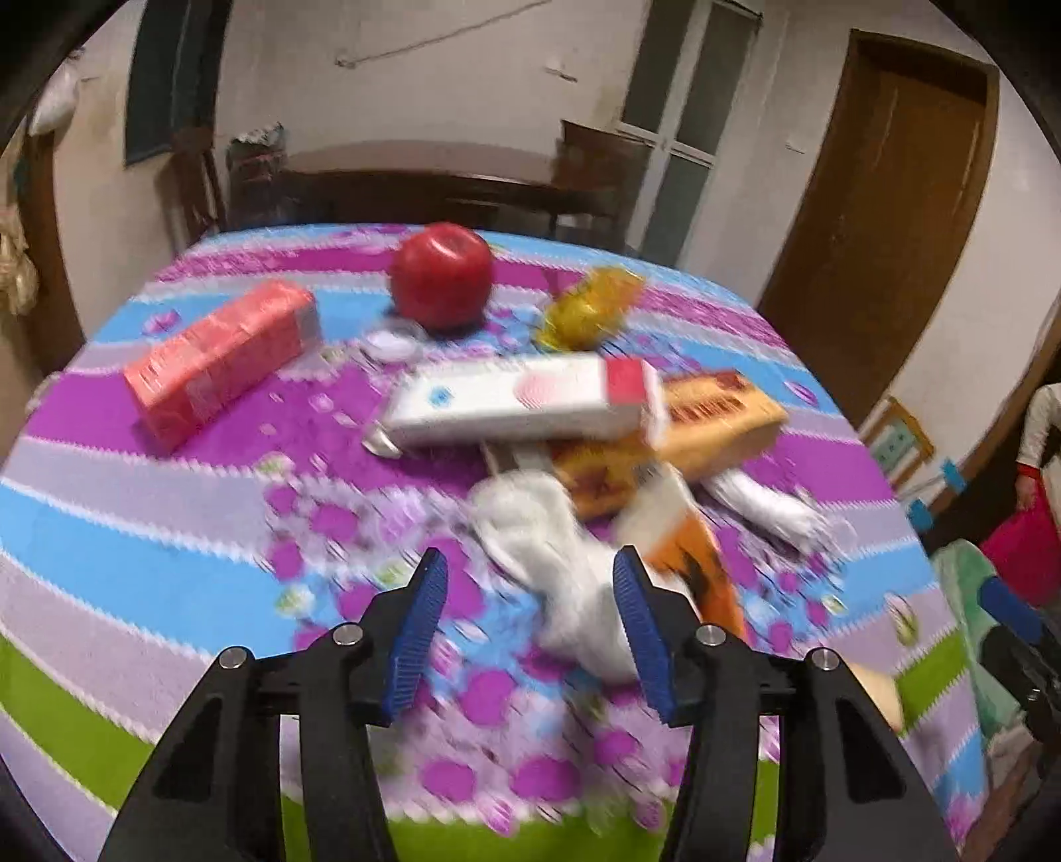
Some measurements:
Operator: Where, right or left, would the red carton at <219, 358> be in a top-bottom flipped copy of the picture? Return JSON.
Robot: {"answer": "left"}
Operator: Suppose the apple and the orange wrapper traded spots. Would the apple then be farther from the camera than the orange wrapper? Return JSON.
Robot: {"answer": "no"}
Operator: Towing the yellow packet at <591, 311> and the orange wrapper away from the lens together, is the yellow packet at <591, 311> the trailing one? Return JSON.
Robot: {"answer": "no"}
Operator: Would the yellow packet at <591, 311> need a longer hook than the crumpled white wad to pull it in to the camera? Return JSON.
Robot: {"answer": "yes"}
